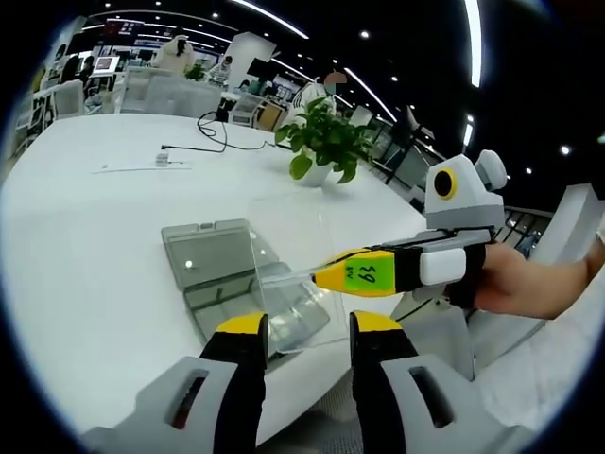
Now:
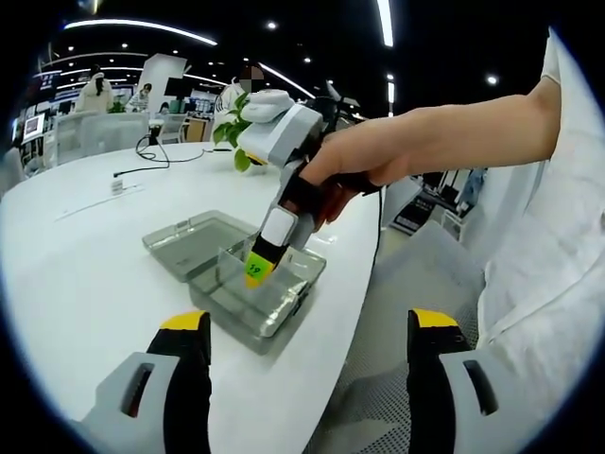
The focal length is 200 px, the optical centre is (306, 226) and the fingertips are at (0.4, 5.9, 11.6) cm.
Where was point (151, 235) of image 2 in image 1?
[172, 229]
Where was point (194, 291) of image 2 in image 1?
[184, 304]
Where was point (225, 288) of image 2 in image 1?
[221, 308]
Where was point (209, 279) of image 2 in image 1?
[205, 294]
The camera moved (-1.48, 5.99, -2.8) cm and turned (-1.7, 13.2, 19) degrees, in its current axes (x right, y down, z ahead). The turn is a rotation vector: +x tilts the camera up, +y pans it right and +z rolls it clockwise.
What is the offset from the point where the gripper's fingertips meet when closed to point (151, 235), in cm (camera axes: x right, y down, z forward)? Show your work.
In image 1: (172, 229)
Lens distortion: too large to triangulate
Estimated depth ~ 23.4 cm
Right of the camera ~ -23.5 cm
Down from the camera ~ 1.5 cm
From the fingertips = (right, down, depth) - fingertips = (-23.5, 1.5, 23.4) - (0.4, 5.9, 11.6) = (-23.9, -4.4, 11.8) cm
If I closed now, would that point be between the fingertips? no
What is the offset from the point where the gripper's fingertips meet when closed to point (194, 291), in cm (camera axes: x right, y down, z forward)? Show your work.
In image 1: (184, 304)
Lens distortion: too large to triangulate
Estimated depth ~ 18.0 cm
Right of the camera ~ -12.0 cm
Down from the camera ~ 7.0 cm
From the fingertips = (right, down, depth) - fingertips = (-12.0, 7.0, 18.0) - (0.4, 5.9, 11.6) = (-12.4, 1.1, 6.4) cm
If I closed now, would that point be between the fingertips? no
